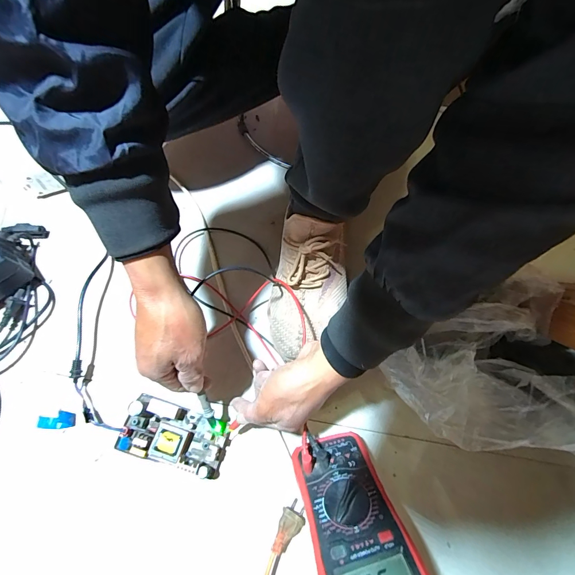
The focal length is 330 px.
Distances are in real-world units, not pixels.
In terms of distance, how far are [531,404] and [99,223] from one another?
440 mm

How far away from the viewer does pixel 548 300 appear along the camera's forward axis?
360 millimetres

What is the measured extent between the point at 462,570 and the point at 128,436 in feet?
1.344

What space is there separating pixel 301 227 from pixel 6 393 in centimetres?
44.4

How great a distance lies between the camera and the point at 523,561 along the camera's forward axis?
0.361 m

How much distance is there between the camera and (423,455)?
41.1 centimetres

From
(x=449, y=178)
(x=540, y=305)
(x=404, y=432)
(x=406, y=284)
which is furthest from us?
(x=404, y=432)

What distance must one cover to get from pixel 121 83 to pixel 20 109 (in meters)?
0.069

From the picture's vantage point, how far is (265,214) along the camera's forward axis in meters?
0.554

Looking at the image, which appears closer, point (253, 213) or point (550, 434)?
point (550, 434)

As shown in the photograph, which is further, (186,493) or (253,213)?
(253,213)

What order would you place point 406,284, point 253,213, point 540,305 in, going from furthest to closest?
point 253,213 → point 540,305 → point 406,284

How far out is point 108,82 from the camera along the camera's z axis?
21.9 centimetres

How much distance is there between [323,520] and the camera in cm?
31.6

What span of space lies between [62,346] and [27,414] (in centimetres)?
9.2

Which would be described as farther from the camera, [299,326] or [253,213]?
[253,213]

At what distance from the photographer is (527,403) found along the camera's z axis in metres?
0.334

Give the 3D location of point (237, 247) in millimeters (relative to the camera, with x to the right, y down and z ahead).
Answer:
(-80, -65, 527)

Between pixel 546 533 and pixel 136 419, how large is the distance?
496mm

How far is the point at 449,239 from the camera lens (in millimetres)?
205

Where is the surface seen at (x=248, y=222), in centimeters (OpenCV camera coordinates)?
(-6.5, -10.9, 54.8)

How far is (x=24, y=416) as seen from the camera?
42.1 centimetres

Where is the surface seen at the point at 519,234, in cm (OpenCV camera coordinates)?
(13.6, -3.1, 19.0)
